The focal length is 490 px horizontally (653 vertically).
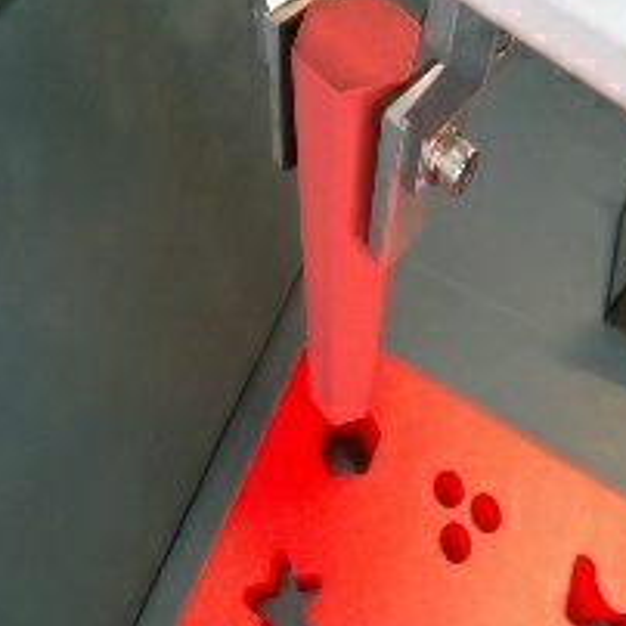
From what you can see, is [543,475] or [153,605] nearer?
[543,475]

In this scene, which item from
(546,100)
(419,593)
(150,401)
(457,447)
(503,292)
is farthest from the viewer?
(546,100)

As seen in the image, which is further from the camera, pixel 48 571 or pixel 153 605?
pixel 153 605

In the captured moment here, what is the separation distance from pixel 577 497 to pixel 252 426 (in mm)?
192

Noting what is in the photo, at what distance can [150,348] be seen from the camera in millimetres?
286

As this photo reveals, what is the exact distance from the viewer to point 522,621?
23.3 centimetres

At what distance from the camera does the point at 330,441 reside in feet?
1.03

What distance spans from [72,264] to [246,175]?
12.1 centimetres

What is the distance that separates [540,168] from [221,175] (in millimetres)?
262

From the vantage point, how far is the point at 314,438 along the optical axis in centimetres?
27.0

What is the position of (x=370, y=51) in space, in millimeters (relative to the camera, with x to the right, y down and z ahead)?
(14, -50, 120)

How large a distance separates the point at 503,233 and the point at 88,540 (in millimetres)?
322

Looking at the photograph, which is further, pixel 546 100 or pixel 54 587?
pixel 546 100

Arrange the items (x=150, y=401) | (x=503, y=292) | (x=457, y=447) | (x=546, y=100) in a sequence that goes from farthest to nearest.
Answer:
(x=546, y=100)
(x=503, y=292)
(x=150, y=401)
(x=457, y=447)

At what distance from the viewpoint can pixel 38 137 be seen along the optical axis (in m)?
0.25

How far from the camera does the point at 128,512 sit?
0.911ft

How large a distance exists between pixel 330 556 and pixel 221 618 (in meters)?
0.06

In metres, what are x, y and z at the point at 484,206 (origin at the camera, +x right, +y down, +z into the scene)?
(0.137, -0.064, 0.384)

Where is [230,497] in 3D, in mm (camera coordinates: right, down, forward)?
(-51, 86, 307)

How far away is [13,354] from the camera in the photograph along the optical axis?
240 mm

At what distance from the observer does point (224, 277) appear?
12.52 inches

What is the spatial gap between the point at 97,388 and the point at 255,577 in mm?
114

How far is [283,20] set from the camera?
0.12 meters
